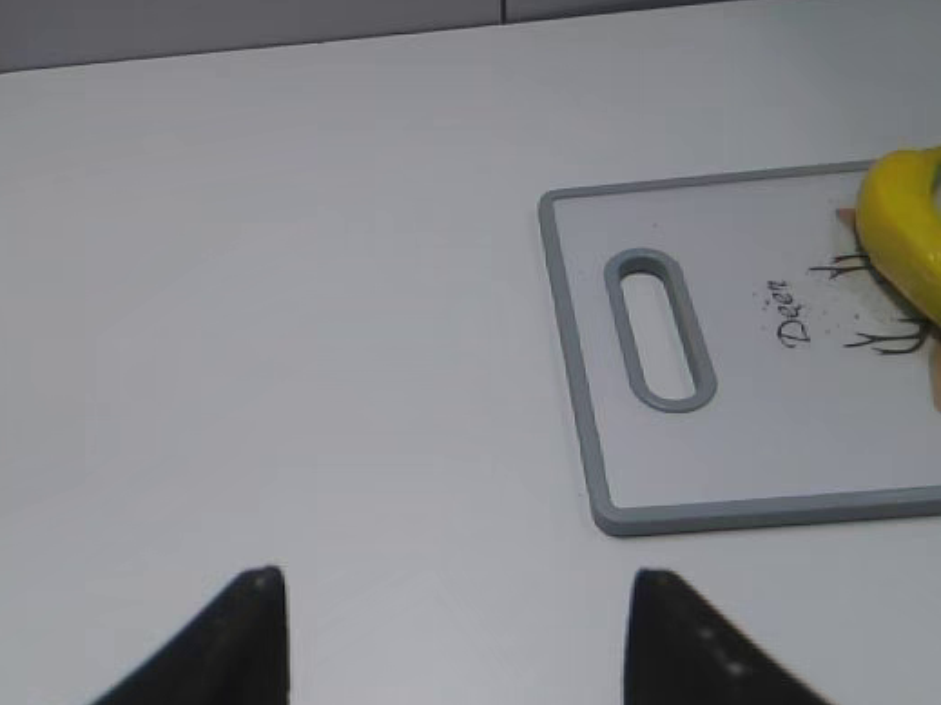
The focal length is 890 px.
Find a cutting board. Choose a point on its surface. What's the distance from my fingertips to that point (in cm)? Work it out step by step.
Where the fingertips would meet: pixel (454, 640), depth ≈ 12.0 cm
Cutting board: pixel (825, 406), depth ≈ 40.4 cm
Ahead = object depth − fingertip depth = 40.4 − 12.0 = 28.4 cm
Right of the fingertips ≈ 17.3 cm
Down from the fingertips ≈ -2.9 cm
Total distance = √(ahead² + right² + down²) = √(28.4² + 17.3² + (-2.9)²) = 33.4 cm
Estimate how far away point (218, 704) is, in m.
0.09
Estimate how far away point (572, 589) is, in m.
0.36
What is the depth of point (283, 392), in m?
0.44
